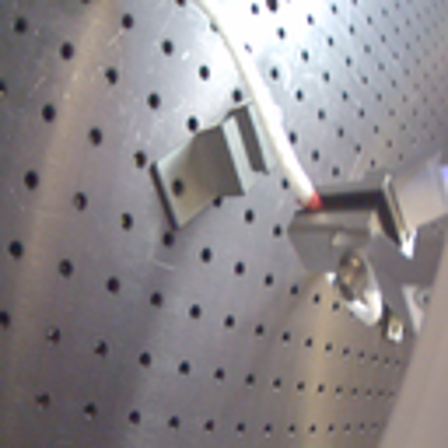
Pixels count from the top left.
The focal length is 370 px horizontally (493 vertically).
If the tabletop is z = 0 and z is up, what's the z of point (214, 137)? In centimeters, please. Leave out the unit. 1.9
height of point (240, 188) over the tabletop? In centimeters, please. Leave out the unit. 2.7
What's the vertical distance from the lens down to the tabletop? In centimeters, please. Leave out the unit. 17.3
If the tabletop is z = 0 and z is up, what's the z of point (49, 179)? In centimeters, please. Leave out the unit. 0.0
